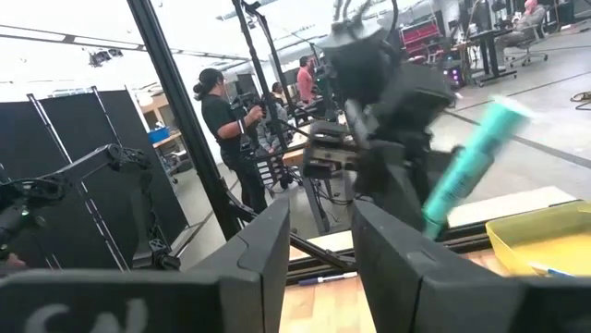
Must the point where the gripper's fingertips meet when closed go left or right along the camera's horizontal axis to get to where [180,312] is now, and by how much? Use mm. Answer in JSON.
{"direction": "left", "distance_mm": 24}

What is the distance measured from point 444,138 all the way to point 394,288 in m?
3.987

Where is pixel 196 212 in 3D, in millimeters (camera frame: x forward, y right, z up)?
(3775, -1243, -598)

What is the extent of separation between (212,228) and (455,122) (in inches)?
134.87

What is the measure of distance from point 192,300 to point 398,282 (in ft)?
0.171

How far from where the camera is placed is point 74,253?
6.842 ft

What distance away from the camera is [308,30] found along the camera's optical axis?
15.397 feet

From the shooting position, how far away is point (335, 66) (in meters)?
0.340

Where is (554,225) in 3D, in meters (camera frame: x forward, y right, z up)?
(0.587, 0.514, -0.120)

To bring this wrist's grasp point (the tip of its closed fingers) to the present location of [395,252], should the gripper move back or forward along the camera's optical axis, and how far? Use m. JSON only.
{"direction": "back", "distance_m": 0.039}

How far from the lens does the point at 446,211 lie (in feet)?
0.740

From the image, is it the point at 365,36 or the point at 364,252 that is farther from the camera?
the point at 365,36

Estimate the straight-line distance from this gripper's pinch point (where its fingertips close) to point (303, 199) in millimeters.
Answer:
3127

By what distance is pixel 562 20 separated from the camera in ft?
15.783

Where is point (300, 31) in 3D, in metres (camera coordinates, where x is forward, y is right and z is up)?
(4.683, 0.092, 2.080)

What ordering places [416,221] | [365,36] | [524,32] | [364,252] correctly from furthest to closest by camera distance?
1. [524,32]
2. [365,36]
3. [416,221]
4. [364,252]

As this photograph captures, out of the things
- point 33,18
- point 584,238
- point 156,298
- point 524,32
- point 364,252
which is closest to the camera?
point 156,298

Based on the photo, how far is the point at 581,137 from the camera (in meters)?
2.745

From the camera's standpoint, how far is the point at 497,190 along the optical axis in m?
2.411

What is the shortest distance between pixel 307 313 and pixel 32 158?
2.141m

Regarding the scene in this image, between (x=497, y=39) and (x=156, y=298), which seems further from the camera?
(x=497, y=39)

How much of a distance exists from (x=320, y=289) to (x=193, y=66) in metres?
4.502

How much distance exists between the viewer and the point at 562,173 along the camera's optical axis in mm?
2327

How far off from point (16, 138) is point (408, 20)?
5057 millimetres

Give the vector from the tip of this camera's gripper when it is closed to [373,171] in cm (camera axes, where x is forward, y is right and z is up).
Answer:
(17.8, 6.5, 1.2)

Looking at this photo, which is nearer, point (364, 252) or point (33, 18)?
point (364, 252)

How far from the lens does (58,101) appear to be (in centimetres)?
218.1
